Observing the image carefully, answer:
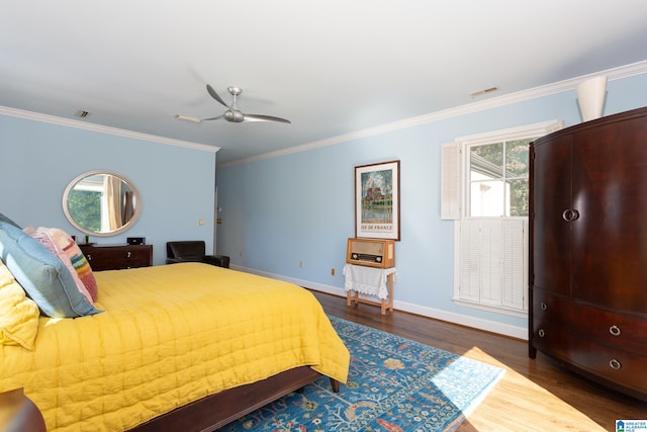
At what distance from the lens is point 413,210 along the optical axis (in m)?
4.25

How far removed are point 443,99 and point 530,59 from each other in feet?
3.17

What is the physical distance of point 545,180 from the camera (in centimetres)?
268

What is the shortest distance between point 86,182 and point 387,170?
167 inches

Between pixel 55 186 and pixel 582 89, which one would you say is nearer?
pixel 582 89

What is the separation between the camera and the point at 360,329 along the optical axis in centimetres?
355

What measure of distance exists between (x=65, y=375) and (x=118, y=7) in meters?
2.15

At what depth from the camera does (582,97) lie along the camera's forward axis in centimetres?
263

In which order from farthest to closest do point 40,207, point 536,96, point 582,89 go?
point 40,207 → point 536,96 → point 582,89

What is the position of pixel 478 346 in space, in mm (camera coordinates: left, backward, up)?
(-1503, -3129, -1263)

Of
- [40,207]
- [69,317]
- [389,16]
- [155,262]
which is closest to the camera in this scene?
[69,317]

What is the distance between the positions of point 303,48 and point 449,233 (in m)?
2.63

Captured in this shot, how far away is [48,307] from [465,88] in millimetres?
3634

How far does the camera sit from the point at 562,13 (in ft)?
6.89

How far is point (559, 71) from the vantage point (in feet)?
9.41

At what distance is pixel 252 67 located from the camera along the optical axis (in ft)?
9.33

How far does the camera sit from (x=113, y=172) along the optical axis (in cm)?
476

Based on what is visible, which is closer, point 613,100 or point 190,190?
point 613,100

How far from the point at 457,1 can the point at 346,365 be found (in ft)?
8.09

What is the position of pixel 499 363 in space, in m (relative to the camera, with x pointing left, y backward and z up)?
(-1.50, -2.74, -1.25)

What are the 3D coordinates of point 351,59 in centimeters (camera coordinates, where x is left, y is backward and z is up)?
(-23, -271, 131)

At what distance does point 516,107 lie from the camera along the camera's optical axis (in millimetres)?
3422
